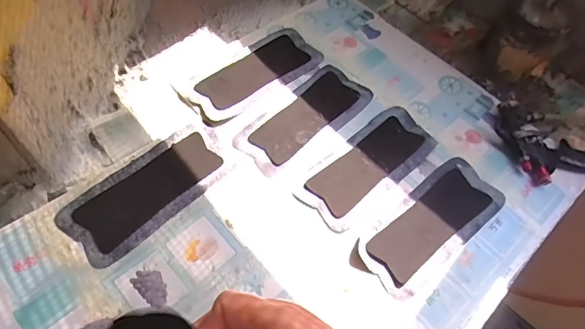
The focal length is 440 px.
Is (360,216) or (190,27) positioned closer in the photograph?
(360,216)

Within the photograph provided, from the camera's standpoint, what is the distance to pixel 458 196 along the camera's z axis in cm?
59.9

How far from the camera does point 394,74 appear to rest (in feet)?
2.289

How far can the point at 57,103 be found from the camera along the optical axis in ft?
1.695

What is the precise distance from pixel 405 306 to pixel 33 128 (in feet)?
1.546

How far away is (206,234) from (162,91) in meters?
0.231

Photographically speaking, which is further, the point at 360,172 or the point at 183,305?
the point at 360,172

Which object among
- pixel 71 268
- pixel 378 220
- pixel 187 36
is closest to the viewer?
pixel 71 268

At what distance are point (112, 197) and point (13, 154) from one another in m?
0.121

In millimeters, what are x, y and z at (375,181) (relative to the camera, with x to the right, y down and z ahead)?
(115, 24, 603)

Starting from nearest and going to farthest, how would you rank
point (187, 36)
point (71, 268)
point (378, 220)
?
point (71, 268), point (378, 220), point (187, 36)

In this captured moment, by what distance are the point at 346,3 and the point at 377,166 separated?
0.326 m

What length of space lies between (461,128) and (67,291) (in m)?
0.570

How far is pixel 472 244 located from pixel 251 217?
290 millimetres

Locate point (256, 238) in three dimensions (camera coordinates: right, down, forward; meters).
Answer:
(-0.046, 0.094, 0.550)

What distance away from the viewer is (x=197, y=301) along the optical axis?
51.4 cm

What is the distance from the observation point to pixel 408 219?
574 mm

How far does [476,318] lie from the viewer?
0.522 m

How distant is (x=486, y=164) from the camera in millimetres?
625

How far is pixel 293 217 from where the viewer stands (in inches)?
22.29

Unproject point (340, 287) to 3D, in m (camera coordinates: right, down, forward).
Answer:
(0.058, 0.148, 0.525)

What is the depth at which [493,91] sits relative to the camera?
0.689 meters
